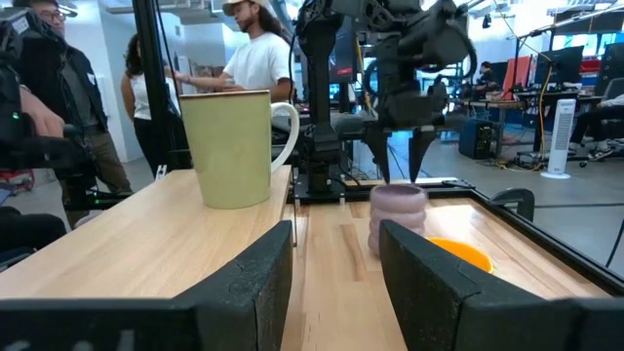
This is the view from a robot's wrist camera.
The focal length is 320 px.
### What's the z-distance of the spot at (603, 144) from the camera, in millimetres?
about 4561 millimetres

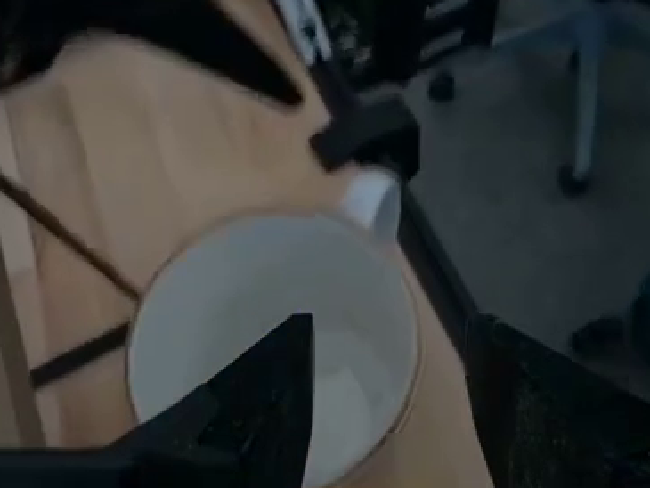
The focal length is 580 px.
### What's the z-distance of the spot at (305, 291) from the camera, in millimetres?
about 194 millimetres

